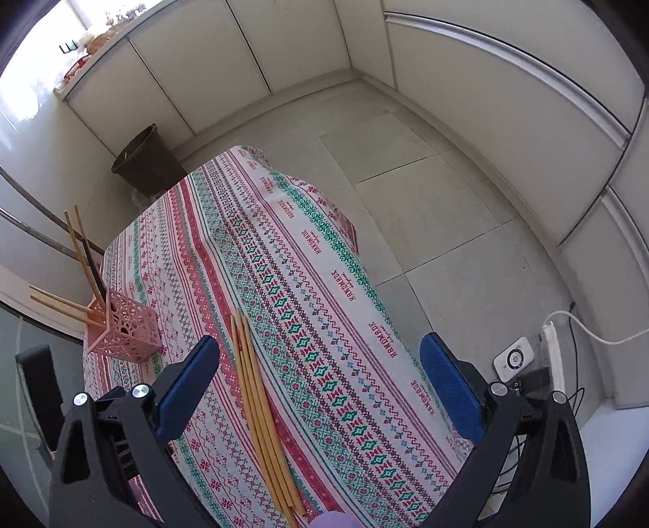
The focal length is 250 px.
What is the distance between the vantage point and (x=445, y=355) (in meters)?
0.09

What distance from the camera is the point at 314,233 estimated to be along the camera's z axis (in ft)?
0.98

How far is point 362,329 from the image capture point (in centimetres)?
23.4

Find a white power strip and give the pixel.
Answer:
[554,353]

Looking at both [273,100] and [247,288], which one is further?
[273,100]

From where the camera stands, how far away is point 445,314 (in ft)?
1.48

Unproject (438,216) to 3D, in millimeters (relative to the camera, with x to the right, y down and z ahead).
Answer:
(286, -126, 547)

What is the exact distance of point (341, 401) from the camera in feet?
0.69

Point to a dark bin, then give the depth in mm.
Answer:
(146, 163), 704 mm

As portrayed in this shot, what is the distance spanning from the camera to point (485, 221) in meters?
0.51

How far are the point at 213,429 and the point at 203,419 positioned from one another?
0.064 feet

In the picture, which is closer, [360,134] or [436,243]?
[436,243]

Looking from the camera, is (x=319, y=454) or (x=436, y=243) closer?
(x=319, y=454)

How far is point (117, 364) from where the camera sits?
0.30 metres

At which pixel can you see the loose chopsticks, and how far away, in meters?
(264, 410), 0.219 meters

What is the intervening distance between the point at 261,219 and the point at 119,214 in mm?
886

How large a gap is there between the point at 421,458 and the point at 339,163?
730 mm

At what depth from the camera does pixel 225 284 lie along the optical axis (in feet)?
1.00

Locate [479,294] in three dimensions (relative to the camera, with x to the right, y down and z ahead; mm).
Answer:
(332, 54, 444)

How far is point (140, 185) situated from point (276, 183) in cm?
77.7

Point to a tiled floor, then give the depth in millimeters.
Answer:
(446,203), 554 millimeters
